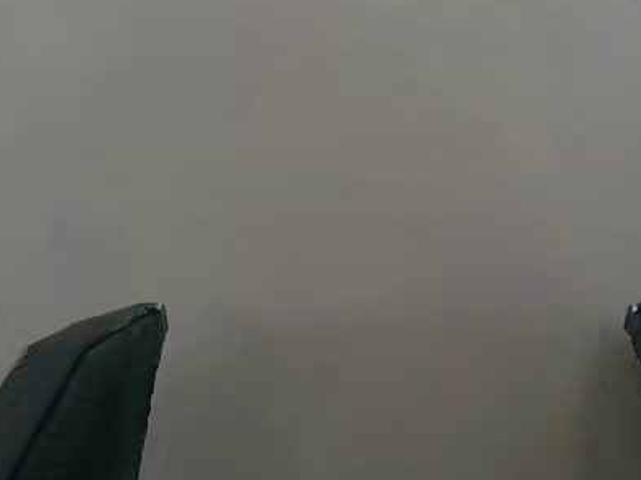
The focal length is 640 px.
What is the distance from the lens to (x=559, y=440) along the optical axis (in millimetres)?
95

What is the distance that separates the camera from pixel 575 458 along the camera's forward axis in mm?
94

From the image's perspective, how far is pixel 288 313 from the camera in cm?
10.3

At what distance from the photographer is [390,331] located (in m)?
0.10

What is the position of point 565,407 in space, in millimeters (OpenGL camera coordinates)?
(38, -26, -98)

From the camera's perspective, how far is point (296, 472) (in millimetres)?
91

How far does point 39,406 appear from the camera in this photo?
64mm

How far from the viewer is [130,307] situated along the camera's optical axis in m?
0.10

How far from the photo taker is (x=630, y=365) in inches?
3.94

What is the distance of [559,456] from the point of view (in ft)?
0.31

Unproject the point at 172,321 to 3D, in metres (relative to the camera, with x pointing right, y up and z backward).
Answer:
(-0.023, -0.013, -0.101)
